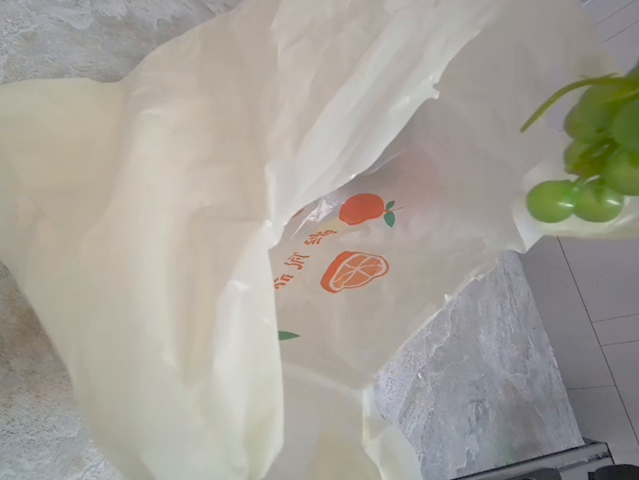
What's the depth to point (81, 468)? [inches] 8.9 in
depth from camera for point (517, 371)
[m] 0.685 m
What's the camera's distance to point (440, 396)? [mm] 526 mm
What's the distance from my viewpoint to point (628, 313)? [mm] 776 mm
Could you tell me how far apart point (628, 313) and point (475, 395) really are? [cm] 35.6 cm
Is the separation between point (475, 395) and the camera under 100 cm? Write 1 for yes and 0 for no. 1
